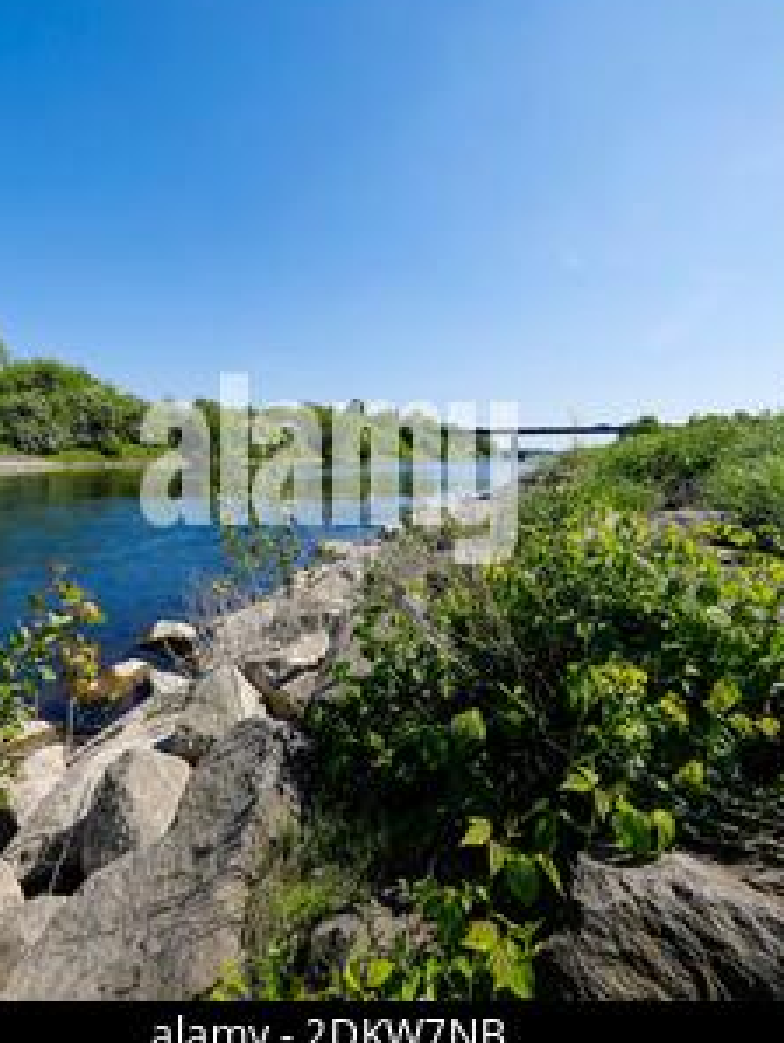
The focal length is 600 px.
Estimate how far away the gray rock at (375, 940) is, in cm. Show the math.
Opposite edges: (308, 956), (420, 916)
Physical size: about 34.5 cm
Size in the image = sqrt((420 - 308)^2 + (956 - 916)^2) = 119 px
Depth = focal length * physical size / size in the image = 600 * 34.5 / 119 = 173.9 cm
